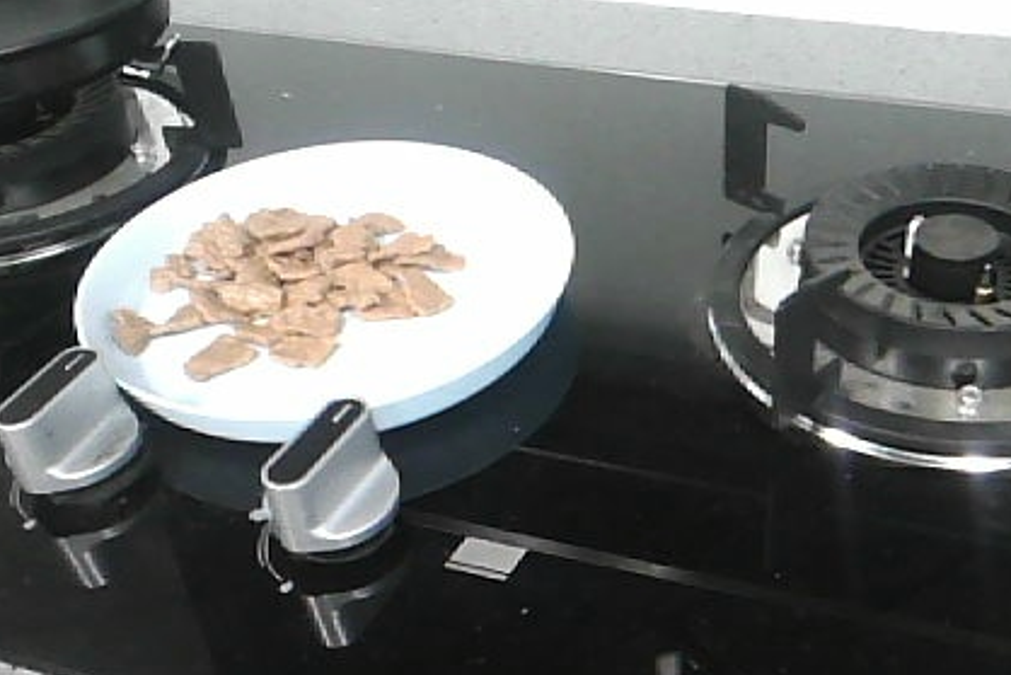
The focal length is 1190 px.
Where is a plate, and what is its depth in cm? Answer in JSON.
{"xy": [487, 211], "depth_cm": 49.6}
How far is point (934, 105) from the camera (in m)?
0.589
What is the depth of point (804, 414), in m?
0.403
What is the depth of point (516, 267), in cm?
46.8
